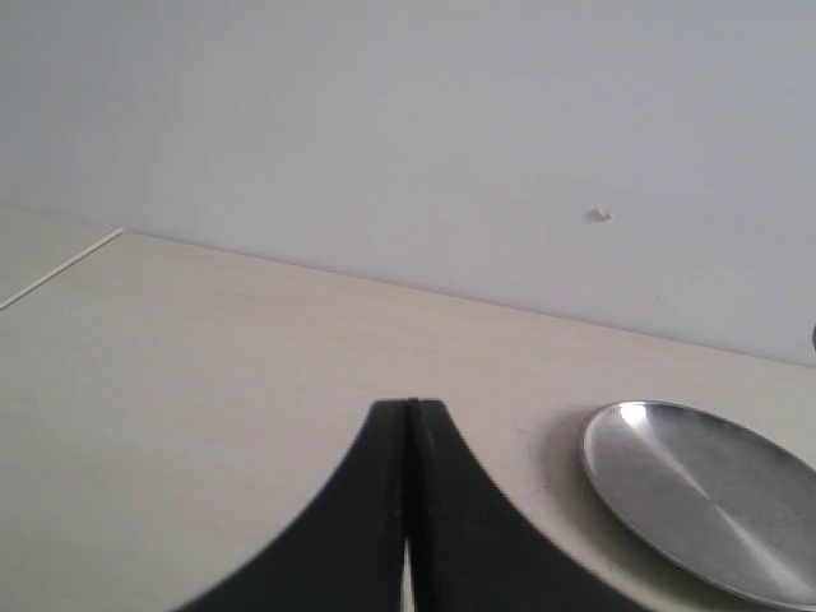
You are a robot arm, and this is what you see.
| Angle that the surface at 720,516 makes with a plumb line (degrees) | 89 degrees |
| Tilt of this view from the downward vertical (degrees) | 64 degrees |
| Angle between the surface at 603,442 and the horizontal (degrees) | 20 degrees |
